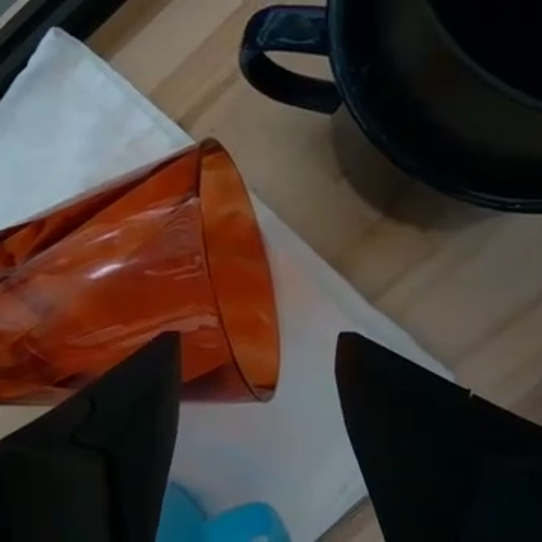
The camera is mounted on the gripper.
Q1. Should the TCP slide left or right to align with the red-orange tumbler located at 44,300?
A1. left

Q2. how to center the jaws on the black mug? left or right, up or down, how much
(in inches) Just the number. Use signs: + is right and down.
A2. +2.1, -1.7

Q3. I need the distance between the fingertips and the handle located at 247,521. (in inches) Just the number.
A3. 4.0

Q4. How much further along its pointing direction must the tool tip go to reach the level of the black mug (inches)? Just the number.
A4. 0.3

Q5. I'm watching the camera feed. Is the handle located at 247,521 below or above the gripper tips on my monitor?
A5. Below.

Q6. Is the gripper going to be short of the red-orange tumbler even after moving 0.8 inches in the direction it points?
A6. Yes.

